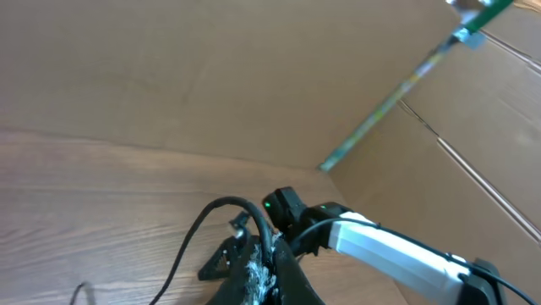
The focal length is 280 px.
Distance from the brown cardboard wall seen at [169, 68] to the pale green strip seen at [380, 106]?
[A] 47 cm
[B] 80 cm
B
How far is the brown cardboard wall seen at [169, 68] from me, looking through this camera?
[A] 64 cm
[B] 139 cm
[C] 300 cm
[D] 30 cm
A
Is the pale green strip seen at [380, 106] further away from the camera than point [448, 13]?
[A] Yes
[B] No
A
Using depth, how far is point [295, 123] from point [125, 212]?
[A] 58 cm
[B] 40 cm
A
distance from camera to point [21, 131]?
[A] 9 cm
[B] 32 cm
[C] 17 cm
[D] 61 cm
D
